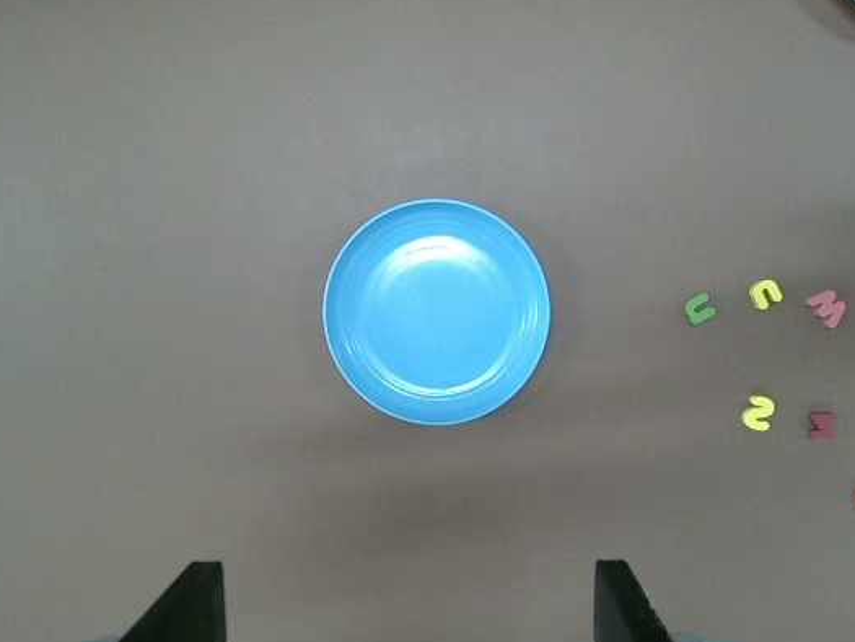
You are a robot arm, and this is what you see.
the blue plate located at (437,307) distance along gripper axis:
41 centimetres.
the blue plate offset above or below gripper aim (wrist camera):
Up by 5 centimetres.
